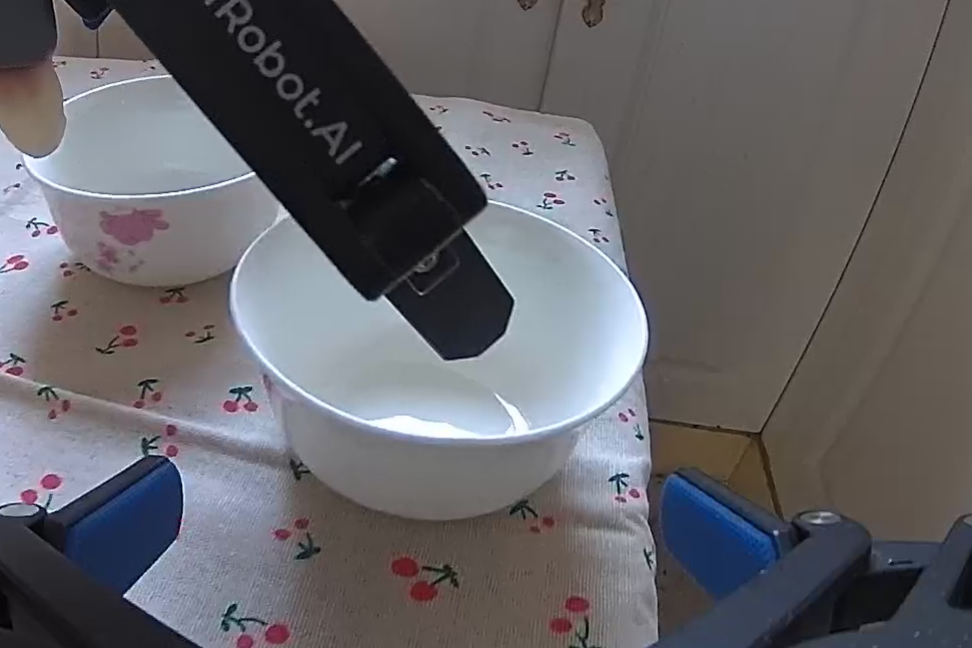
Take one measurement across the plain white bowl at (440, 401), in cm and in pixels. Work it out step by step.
Physical span ≈ 9.2 cm
Opposite edges: (261, 375), (647, 351)
Span in pixels = √((647 − 261)² + (375 − 351)²) = 387 px
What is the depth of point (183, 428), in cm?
20.9
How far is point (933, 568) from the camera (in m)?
0.069
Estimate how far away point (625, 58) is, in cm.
64.1
